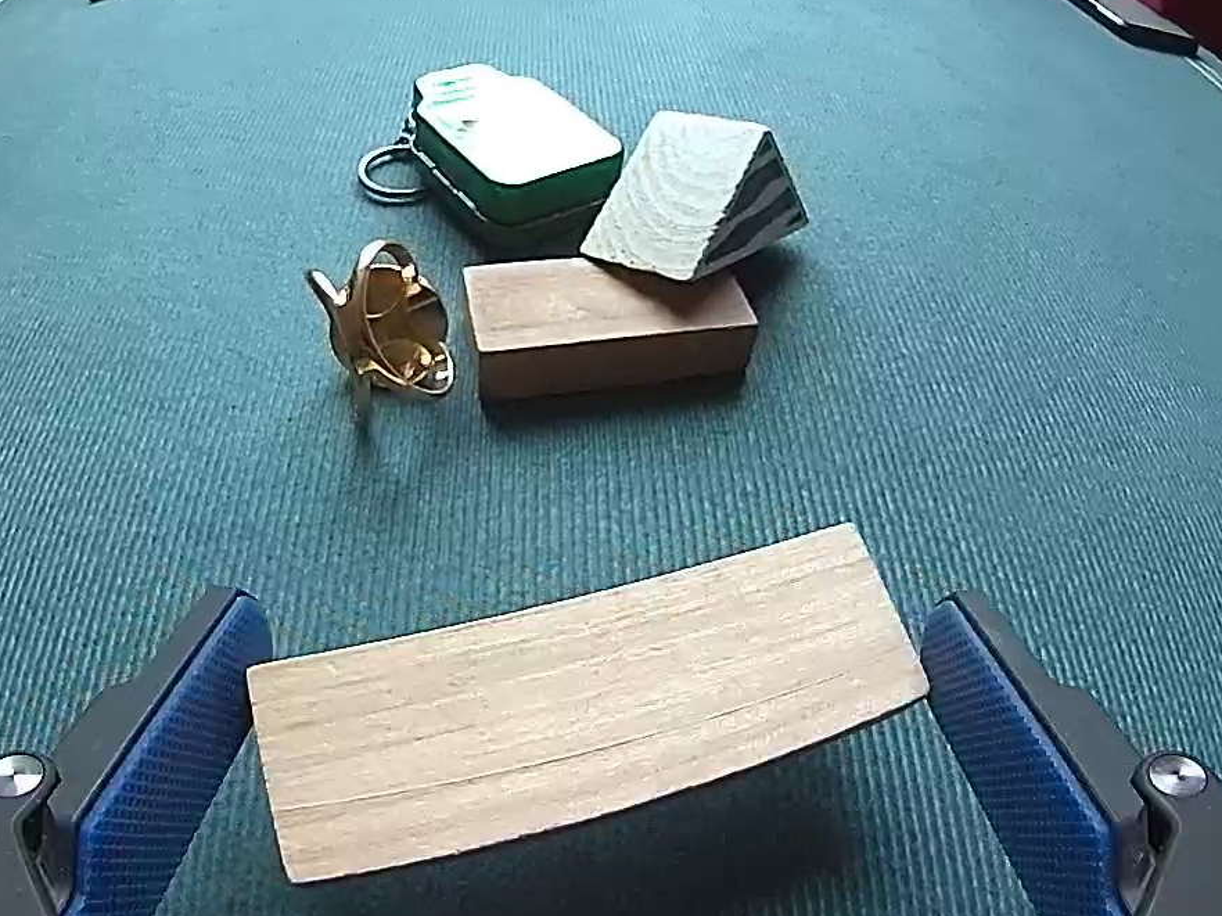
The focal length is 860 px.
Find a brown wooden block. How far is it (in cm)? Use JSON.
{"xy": [606, 330], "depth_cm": 17.3}
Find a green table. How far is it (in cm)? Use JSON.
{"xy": [1007, 385], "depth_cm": 18.9}
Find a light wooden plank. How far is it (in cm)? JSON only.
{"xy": [578, 711], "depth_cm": 9.9}
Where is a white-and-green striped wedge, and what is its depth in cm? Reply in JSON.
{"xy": [689, 205], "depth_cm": 18.2}
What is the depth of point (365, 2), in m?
0.330
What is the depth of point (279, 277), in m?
0.202
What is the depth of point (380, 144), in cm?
24.6
